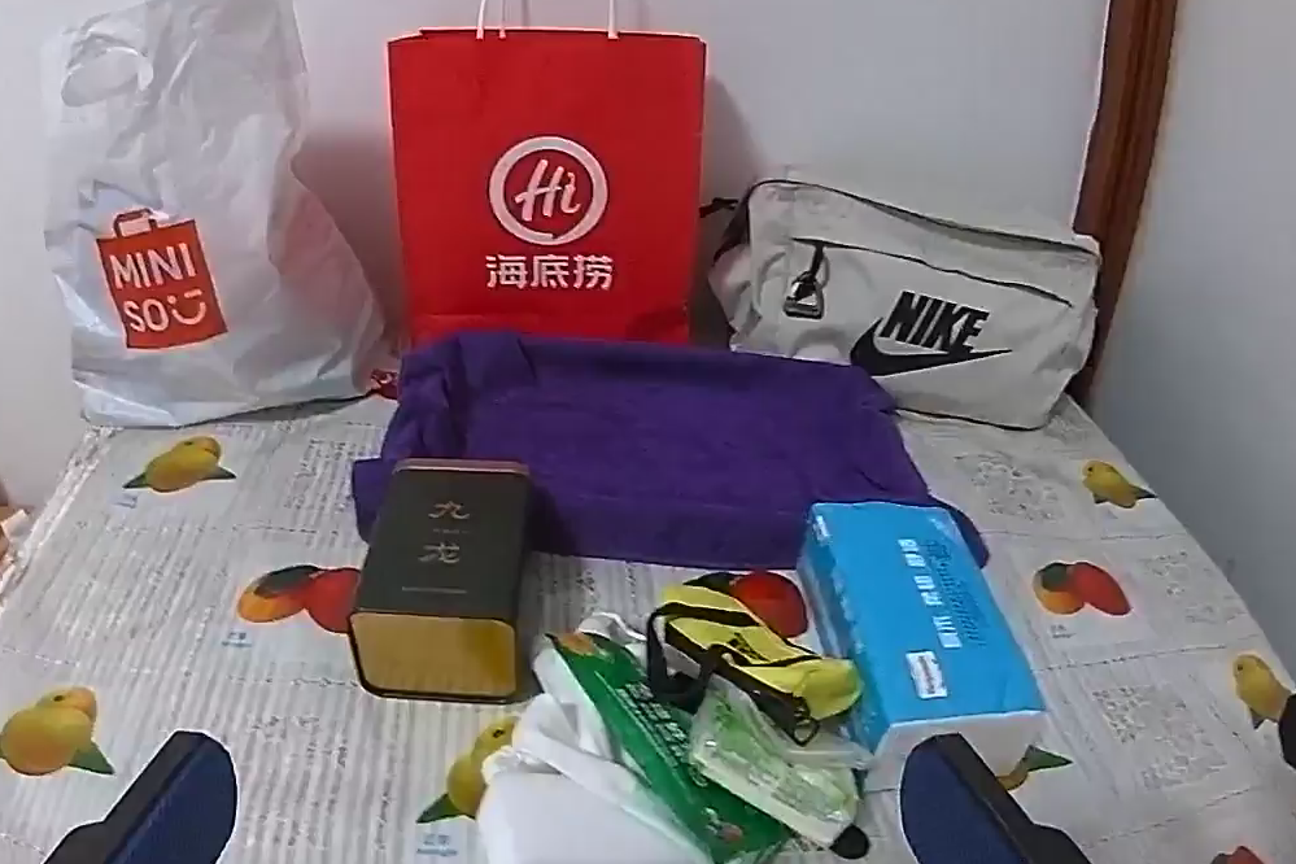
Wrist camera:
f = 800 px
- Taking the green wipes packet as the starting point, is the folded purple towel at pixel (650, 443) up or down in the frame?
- Up
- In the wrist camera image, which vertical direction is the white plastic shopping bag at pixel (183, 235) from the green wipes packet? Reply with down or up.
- Up
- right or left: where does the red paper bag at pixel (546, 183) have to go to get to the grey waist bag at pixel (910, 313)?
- Right
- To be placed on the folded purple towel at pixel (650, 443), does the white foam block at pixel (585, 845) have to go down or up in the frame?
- Up
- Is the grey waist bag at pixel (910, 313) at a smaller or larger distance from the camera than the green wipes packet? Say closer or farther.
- Farther
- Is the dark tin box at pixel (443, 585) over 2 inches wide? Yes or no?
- Yes
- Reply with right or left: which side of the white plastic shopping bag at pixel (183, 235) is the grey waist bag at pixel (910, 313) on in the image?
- Right
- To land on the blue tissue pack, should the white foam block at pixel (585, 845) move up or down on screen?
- Up
